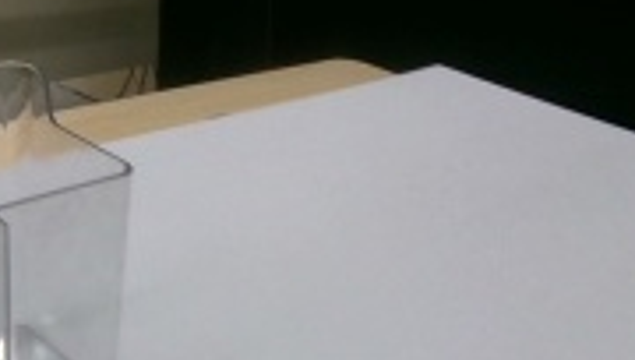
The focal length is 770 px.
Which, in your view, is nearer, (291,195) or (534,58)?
(291,195)

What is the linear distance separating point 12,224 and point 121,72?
1.976m

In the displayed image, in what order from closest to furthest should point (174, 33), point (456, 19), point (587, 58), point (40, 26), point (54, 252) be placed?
point (54, 252)
point (587, 58)
point (456, 19)
point (174, 33)
point (40, 26)

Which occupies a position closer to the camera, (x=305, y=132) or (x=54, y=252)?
(x=54, y=252)

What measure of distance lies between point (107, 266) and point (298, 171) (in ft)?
0.803

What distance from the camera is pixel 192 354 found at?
0.281 metres

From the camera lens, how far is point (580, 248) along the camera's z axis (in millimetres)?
431

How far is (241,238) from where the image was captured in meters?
0.370

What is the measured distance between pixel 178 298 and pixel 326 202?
0.133m

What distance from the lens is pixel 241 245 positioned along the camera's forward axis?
365mm

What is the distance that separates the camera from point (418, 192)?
461 millimetres

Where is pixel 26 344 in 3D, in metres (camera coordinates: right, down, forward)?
(-0.082, 0.046, 0.205)

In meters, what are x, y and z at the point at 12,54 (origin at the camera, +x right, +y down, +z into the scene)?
(-0.690, -0.282, 1.701)

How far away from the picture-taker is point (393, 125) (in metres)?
0.562

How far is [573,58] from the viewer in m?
1.232

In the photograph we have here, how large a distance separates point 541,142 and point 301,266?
11.42 inches

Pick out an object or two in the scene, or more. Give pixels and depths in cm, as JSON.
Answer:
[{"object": "organizer", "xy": [12, 294], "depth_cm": 19.4}]

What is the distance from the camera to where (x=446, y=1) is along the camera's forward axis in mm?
1371
